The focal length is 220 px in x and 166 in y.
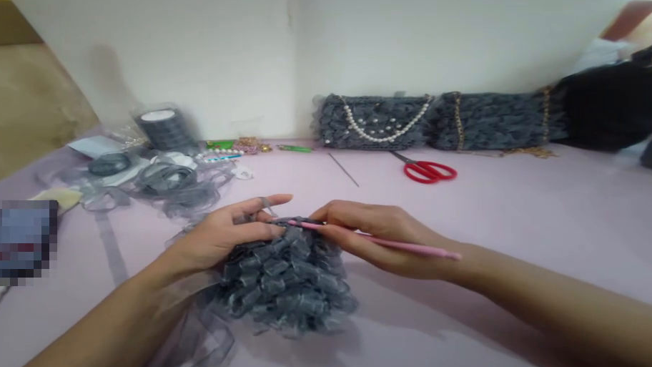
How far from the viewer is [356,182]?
44.3cm

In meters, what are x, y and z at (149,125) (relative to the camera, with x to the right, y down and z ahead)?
(-0.359, -0.160, 0.387)

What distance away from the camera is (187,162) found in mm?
399

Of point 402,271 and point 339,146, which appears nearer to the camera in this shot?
point 402,271

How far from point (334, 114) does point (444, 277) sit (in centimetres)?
40.1

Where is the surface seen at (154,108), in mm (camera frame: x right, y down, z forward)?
(-376, -225, 421)

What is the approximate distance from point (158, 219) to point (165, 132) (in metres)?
0.257

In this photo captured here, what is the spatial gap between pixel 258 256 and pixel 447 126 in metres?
0.525

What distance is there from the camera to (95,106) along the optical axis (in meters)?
0.397

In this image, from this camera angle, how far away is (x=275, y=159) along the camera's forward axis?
489 millimetres

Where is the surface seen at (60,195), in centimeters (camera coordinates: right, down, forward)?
(-48.6, 2.8, 30.1)

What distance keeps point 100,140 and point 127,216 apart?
0.343 meters

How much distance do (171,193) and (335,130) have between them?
0.370 meters

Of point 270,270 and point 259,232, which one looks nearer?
point 270,270

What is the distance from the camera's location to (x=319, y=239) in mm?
213

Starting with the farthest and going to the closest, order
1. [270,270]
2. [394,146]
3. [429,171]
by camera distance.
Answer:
1. [394,146]
2. [429,171]
3. [270,270]

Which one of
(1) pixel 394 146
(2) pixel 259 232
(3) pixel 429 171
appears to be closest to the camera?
(2) pixel 259 232

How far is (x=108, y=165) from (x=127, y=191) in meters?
0.118

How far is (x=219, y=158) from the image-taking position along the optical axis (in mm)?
459

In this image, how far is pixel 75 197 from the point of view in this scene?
309 mm

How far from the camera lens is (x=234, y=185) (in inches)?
15.57

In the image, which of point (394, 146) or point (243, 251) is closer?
point (243, 251)

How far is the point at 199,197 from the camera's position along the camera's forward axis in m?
0.341
